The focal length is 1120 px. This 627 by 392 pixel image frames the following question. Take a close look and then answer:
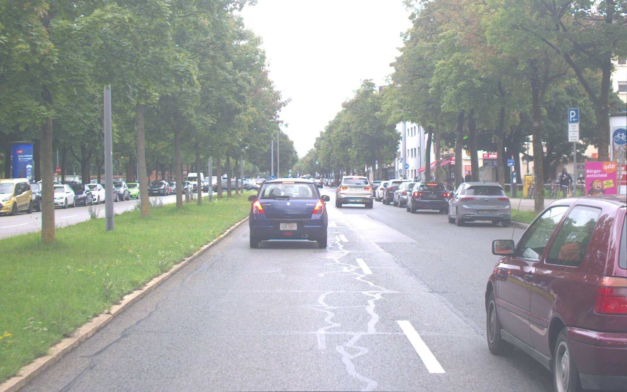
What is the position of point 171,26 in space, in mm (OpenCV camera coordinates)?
(-2573, -3004, 20522)

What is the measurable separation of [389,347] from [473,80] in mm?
33955

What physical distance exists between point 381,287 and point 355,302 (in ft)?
4.65

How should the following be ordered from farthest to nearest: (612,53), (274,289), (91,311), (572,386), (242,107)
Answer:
1. (242,107)
2. (612,53)
3. (274,289)
4. (91,311)
5. (572,386)

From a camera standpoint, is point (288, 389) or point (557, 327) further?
point (288, 389)

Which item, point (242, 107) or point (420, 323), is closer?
point (420, 323)

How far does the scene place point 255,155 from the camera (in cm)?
6902

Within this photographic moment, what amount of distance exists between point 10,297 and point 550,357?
6.57 m

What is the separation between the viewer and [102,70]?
1874cm

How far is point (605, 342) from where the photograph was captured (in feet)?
20.5

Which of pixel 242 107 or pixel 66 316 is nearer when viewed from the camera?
pixel 66 316

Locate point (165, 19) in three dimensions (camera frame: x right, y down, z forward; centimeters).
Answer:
(-249, -292, 1902)

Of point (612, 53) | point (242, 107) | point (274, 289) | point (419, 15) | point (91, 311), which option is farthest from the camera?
point (419, 15)

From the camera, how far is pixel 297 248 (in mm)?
23508

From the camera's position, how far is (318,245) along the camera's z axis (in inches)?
983

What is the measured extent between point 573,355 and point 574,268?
0.56m

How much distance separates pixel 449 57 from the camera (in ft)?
162

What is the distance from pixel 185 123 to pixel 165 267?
2225cm

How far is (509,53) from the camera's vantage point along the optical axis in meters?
36.7

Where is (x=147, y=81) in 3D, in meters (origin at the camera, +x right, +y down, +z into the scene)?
(-3.41, -2.29, 23.34)

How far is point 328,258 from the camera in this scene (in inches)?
812

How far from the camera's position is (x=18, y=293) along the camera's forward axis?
1261 centimetres

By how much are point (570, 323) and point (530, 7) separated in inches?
931
